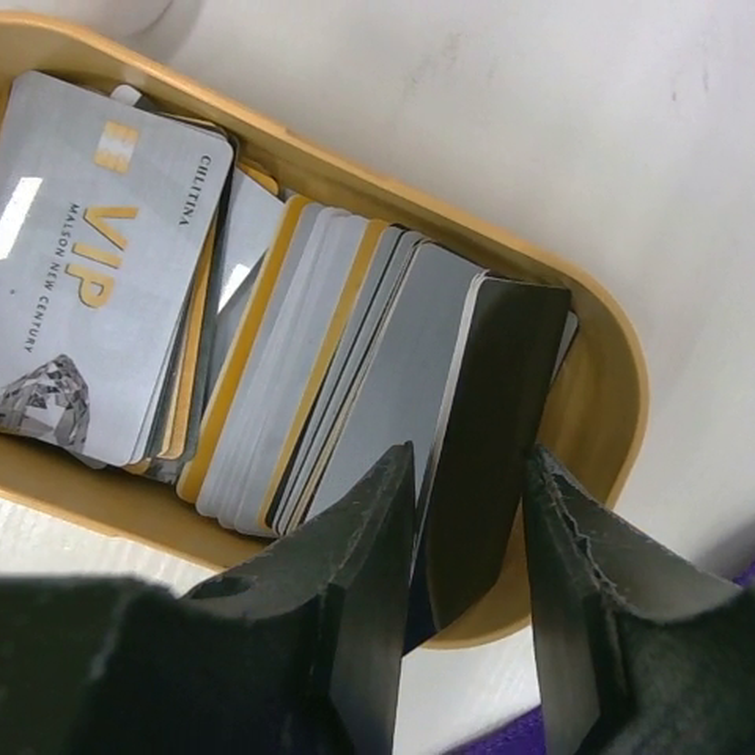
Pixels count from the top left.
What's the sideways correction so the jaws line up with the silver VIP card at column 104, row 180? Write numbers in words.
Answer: nine centimetres to the left
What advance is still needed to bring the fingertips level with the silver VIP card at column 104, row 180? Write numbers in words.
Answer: six centimetres
